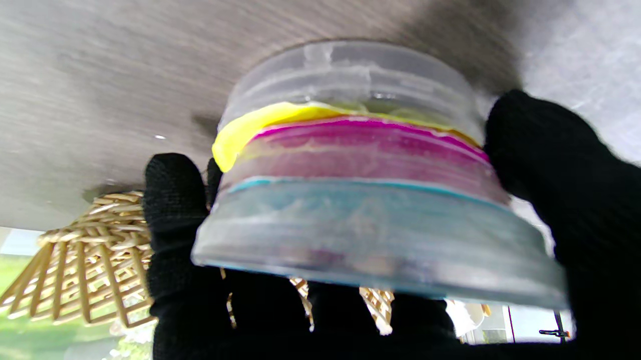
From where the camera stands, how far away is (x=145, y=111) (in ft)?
0.31

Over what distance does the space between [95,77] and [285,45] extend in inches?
2.39

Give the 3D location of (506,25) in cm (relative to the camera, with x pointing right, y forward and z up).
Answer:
(4.0, 6.0, 3.4)

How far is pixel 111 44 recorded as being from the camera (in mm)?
69

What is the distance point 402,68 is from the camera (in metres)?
0.06

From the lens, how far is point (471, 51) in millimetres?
66

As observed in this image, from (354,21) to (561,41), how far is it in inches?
1.92

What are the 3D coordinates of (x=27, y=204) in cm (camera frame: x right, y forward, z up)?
(-25.3, 22.7, -2.3)

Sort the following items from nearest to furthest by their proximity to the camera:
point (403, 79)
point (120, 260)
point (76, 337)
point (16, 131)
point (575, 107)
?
point (403, 79), point (575, 107), point (16, 131), point (120, 260), point (76, 337)

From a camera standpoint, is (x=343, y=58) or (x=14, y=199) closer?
(x=343, y=58)

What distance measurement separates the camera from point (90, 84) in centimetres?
8.4

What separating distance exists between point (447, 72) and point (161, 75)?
0.08 metres

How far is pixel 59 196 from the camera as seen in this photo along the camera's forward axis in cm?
20.0

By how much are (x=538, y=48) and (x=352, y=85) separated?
0.152 ft

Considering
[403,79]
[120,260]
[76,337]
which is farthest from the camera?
[76,337]

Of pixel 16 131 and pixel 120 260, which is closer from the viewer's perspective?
pixel 16 131

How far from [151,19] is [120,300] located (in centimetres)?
13.5

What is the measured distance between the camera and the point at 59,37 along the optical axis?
0.221ft

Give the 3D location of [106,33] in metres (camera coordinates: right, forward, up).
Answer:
(-0.054, 0.066, 0.035)

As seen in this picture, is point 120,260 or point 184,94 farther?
point 120,260

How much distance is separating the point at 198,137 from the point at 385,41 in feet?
0.27

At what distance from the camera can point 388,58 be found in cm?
6.3

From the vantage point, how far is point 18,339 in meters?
0.35
